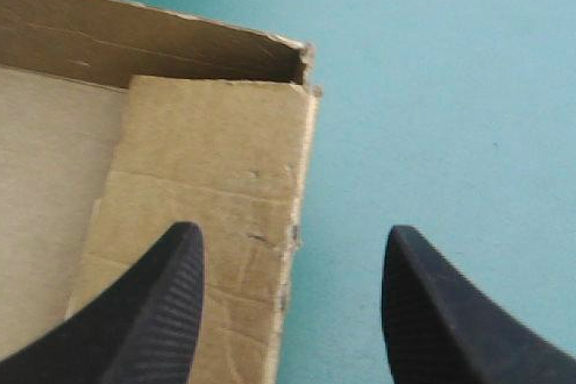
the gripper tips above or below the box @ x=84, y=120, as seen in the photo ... Below.
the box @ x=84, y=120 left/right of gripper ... Left.
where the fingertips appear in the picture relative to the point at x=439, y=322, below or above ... Above.
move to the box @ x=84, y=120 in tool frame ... Left: 11.1 cm, down: 4.1 cm, forward: 18.8 cm.
